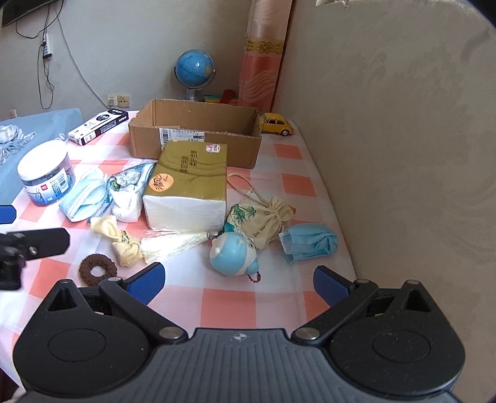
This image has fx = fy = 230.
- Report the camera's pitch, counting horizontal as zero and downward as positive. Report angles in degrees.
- 42 degrees
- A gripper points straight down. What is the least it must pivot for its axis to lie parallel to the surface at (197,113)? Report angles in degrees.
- 5 degrees
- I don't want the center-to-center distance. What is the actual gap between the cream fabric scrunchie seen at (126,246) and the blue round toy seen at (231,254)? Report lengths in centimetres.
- 8 cm
